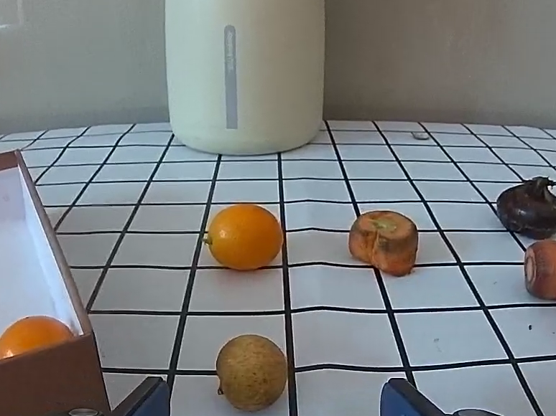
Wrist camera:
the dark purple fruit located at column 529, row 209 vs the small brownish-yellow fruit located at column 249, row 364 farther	the dark purple fruit
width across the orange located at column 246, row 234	4 centimeters
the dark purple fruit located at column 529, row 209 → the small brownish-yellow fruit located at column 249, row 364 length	21 centimeters
